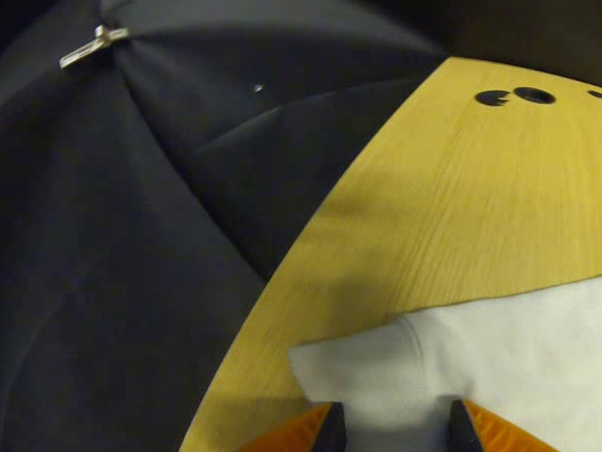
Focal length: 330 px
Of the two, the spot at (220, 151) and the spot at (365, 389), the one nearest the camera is the spot at (365, 389).
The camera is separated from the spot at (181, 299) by 46.5 cm.
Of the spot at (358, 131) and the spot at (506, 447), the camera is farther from the spot at (358, 131).
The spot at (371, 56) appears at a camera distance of 43.6 cm.
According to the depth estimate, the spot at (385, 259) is 20.1 cm from the camera.
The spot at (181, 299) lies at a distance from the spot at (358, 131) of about 40.8 cm.
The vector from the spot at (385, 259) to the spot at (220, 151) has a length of 35.2 cm.
